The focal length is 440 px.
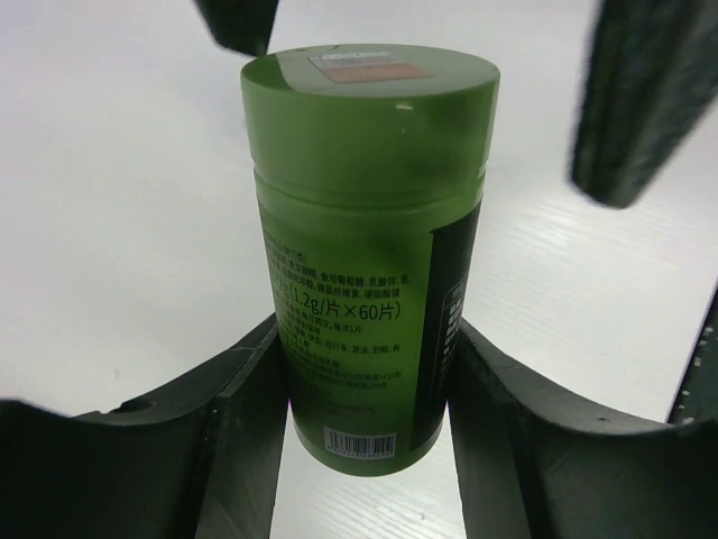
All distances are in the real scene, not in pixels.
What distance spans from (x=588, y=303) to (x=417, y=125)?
0.288 m

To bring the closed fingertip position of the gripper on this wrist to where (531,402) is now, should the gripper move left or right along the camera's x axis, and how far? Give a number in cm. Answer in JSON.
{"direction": "right", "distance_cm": 2.9}

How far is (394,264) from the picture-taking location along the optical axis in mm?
81

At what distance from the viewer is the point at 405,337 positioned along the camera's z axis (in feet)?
0.305

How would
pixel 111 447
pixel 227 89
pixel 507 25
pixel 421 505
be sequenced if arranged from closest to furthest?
1. pixel 111 447
2. pixel 421 505
3. pixel 507 25
4. pixel 227 89

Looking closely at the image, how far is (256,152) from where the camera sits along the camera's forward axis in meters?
0.080

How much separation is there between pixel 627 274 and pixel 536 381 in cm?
26.4

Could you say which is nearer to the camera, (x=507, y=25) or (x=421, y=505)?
(x=421, y=505)

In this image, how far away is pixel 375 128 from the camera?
0.066 m

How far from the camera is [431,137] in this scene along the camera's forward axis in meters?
0.069

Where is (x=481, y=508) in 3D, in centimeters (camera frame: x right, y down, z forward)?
(2.6, 5.3, 9.7)

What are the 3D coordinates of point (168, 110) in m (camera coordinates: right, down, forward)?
(-0.163, -0.133, 0.362)

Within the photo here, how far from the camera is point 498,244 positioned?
0.320 metres

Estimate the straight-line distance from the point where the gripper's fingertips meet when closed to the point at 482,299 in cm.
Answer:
18.8

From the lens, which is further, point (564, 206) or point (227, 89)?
point (227, 89)

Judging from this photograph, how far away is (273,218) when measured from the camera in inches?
3.34

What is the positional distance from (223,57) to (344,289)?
35.0 centimetres

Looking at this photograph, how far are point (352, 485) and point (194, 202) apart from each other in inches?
9.75

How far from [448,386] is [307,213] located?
2.70 inches

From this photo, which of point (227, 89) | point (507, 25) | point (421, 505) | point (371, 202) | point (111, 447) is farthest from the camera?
point (227, 89)

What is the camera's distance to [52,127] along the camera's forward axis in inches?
14.69

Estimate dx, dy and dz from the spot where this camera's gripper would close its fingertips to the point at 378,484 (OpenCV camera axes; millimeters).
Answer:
(9, 134, 162)

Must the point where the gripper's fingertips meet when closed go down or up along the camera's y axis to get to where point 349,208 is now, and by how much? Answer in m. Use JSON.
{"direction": "up", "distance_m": 0.030}

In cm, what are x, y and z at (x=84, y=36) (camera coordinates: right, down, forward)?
(-24.5, -20.5, 37.9)

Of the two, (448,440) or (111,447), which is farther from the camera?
(448,440)

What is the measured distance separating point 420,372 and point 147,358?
0.997ft

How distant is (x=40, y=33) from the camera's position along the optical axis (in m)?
0.385
